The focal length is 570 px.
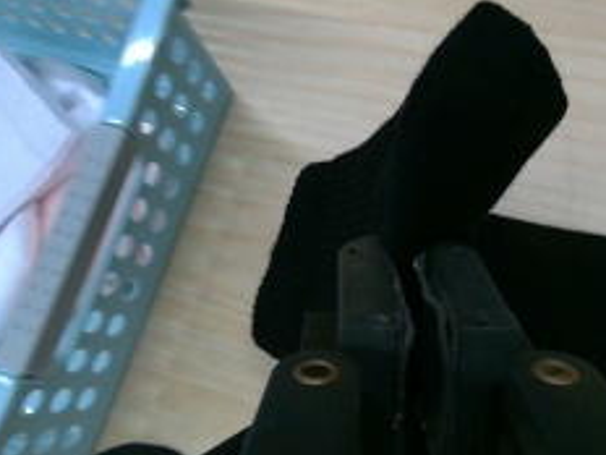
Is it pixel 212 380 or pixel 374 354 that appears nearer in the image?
pixel 374 354

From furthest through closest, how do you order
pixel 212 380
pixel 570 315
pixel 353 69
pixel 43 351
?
pixel 353 69
pixel 212 380
pixel 570 315
pixel 43 351

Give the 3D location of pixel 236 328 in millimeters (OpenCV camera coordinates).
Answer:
(-28, 42, 241)

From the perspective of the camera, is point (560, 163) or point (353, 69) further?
point (353, 69)

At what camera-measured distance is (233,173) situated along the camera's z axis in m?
0.260

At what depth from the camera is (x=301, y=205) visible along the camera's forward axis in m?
0.244

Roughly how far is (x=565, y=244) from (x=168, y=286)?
0.167 metres

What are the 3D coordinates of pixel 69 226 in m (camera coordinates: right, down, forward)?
(-0.069, 0.000, 0.175)

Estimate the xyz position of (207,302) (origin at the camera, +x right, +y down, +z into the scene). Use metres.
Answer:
(-0.040, 0.032, 0.247)

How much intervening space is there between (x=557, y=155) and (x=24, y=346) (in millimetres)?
201

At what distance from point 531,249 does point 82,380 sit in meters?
0.179

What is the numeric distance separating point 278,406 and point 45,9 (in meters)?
0.256

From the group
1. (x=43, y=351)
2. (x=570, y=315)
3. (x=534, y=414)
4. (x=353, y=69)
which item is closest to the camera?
(x=534, y=414)

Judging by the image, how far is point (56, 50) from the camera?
11.75 inches

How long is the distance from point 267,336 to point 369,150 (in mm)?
89

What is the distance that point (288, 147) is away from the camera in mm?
256

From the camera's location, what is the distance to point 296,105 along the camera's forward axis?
0.856 ft

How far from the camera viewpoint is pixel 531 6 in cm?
24.4

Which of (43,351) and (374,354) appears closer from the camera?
(374,354)

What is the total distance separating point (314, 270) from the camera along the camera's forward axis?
23.5 centimetres

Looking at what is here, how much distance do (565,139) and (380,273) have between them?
0.547ft

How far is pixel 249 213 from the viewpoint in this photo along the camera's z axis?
25.3cm

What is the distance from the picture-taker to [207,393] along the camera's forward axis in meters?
0.237
